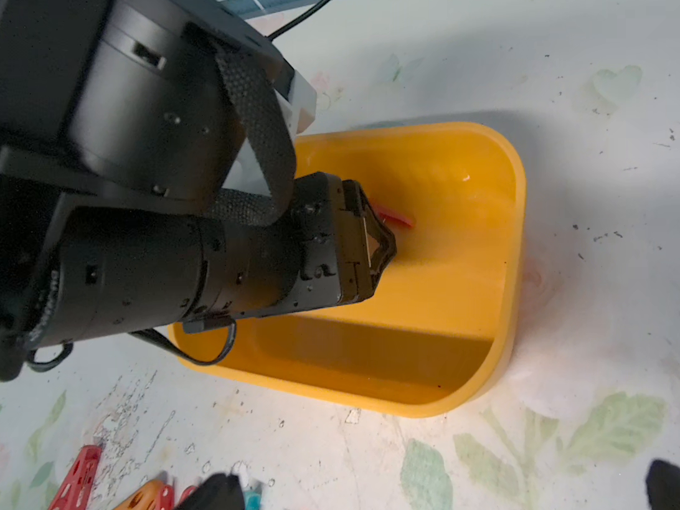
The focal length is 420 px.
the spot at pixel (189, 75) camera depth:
5.2 inches.
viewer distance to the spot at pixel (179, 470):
14.4 inches.
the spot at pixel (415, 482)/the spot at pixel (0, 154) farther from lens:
The spot at pixel (415, 482).
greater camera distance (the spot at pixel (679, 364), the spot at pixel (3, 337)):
The spot at pixel (679, 364).
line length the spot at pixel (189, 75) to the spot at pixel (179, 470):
12.5 inches.
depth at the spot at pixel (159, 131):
5.3 inches.
